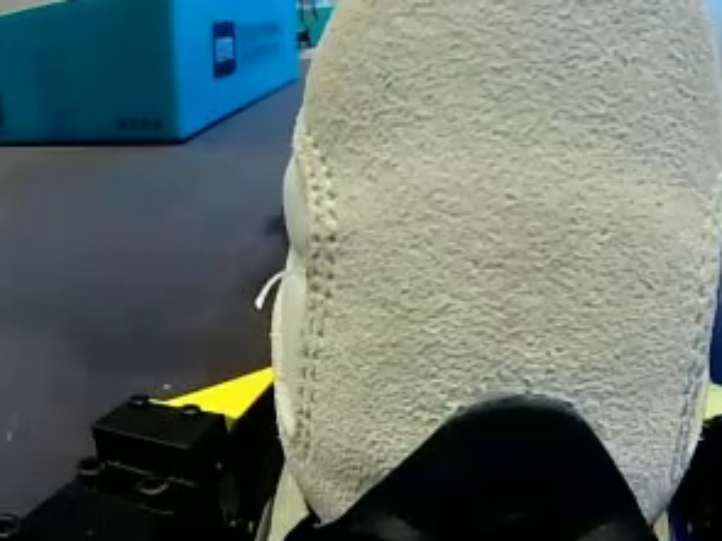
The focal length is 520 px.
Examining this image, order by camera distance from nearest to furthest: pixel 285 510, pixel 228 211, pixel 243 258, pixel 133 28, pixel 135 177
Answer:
pixel 285 510
pixel 243 258
pixel 228 211
pixel 135 177
pixel 133 28

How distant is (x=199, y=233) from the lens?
268mm

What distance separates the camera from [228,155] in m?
0.40

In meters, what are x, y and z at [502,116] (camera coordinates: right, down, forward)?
(0.022, -0.024, 0.076)

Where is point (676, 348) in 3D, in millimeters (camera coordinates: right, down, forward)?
(52, 15, 75)

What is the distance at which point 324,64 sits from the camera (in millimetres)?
86

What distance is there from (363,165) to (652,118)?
0.05 metres

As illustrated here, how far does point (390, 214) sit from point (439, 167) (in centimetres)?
1.1

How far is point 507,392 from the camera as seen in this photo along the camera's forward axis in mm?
78

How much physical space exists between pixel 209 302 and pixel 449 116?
0.16 metres

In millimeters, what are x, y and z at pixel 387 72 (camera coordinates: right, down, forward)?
(4, -32, 80)

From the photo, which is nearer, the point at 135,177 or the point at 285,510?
the point at 285,510

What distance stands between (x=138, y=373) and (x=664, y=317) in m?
0.16

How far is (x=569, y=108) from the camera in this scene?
2.90 inches

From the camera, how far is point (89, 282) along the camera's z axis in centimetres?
22.2

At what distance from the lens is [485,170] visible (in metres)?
0.08

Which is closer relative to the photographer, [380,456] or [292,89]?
[380,456]

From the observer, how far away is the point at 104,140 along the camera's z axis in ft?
1.46

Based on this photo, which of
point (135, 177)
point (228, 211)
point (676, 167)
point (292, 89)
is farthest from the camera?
point (292, 89)

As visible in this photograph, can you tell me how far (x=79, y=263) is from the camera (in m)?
0.24

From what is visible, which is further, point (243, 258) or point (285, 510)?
point (243, 258)

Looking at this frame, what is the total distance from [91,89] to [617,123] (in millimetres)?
479

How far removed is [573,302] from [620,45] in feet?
0.14
